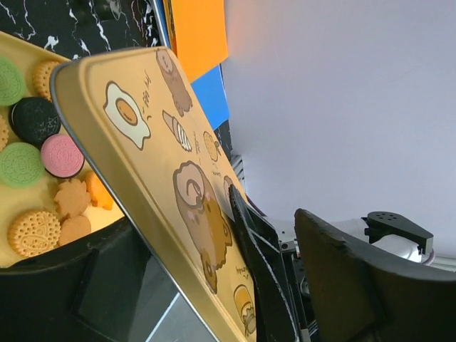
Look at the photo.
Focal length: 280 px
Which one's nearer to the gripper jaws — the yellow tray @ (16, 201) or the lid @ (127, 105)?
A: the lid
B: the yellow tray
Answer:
A: the lid
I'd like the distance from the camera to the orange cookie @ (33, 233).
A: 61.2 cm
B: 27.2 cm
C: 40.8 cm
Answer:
B: 27.2 cm
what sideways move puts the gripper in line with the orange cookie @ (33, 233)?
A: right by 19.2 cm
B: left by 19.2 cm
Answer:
B: left by 19.2 cm
